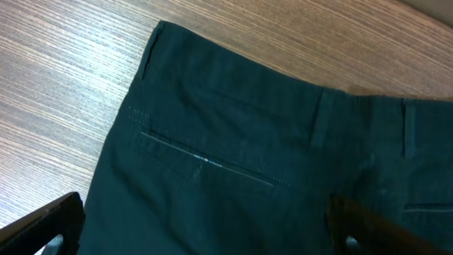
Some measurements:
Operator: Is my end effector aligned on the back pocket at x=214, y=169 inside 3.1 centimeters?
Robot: No
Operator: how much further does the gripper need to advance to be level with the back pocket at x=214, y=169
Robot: 0.110 meters from the fingertips.
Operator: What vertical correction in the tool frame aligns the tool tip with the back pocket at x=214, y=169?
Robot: It's 0.069 meters down in the gripper's frame.
